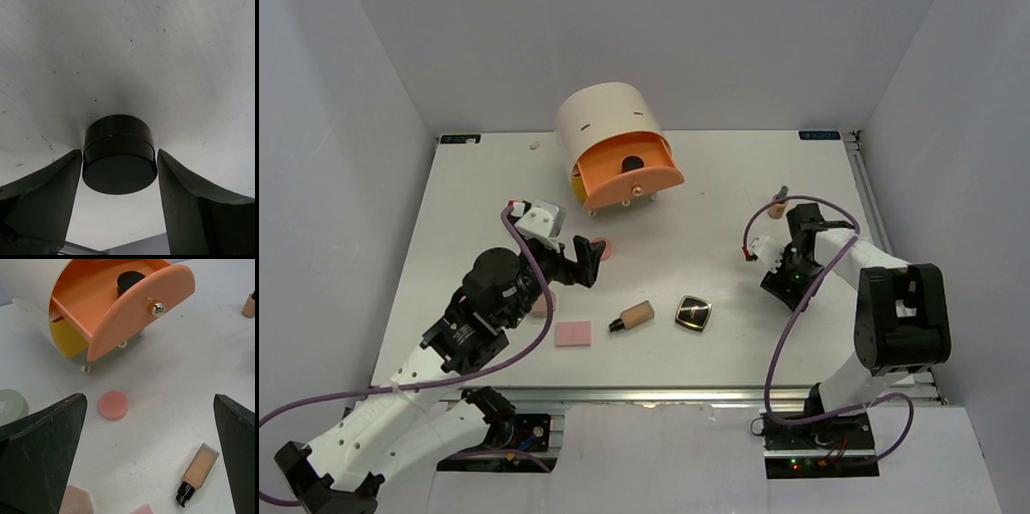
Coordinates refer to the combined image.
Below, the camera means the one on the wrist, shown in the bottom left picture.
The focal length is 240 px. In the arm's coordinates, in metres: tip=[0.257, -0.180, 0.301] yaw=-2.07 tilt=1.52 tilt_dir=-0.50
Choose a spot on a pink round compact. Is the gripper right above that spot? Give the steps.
Pink round compact: at (113, 405)
Going straight down, the gripper lands at: (140, 487)
Gap right in the picture ≈ -0.058 m
Gap up in the picture ≈ 0.137 m
Picture right, in the arm's axes = (cos(yaw), sin(yaw)) = (cos(-2.07), sin(-2.07)) = (-0.479, -0.878)
Picture up, in the arm's axes = (-sin(yaw), cos(yaw)) = (0.878, -0.479)
Move = gap right × picture right + gap up × picture up = -0.058 × (-0.479, -0.878) + 0.137 × (0.878, -0.479) = (0.148, -0.015) m
Goal = tip + move = (0.257, -0.180) + (0.148, -0.015) = (0.405, -0.195) m
Distance to move = √(0.148² + (-0.015)²) = 0.149 m
Lined up (within 0.02 m)? 0.149 ≥ 0.02, so no
